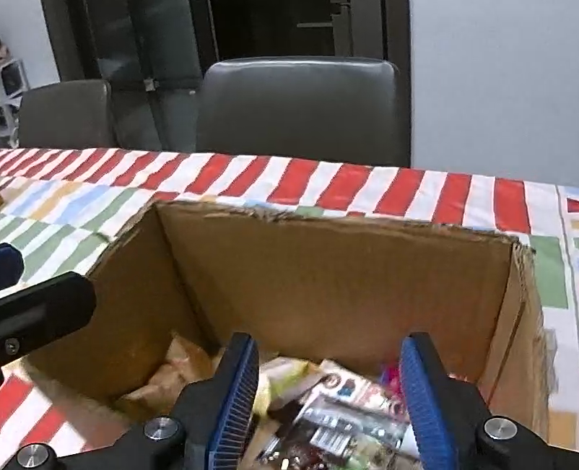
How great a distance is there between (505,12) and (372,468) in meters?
1.17

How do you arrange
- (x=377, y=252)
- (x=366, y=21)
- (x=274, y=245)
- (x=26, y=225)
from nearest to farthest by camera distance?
(x=377, y=252) < (x=274, y=245) < (x=26, y=225) < (x=366, y=21)

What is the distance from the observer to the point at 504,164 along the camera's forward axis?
1.26m

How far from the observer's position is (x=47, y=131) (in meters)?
0.88

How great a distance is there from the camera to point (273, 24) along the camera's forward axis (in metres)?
3.27

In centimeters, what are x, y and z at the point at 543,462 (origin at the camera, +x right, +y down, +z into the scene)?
(4.6, 4.2, 6.4)

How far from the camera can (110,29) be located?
1663mm

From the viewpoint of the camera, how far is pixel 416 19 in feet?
3.62

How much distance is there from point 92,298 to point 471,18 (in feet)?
4.00

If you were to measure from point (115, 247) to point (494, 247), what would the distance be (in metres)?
0.21

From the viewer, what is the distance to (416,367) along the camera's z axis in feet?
0.34

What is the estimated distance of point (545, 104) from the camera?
1.09 meters

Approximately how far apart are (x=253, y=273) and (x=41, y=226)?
17.79 inches

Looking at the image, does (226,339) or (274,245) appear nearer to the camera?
(274,245)

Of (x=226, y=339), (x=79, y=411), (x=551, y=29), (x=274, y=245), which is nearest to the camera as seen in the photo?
(x=79, y=411)

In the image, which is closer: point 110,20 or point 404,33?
point 404,33

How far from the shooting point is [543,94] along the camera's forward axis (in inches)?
42.31

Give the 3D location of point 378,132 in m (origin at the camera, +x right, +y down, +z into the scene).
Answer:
(0.137, -0.158, 0.666)

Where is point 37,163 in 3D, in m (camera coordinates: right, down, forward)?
(-0.514, -0.140, 0.791)

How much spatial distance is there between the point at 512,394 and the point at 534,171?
1265mm

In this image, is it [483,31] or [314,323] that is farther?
[483,31]

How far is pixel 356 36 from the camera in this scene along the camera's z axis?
4.662ft

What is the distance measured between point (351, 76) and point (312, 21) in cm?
283.0
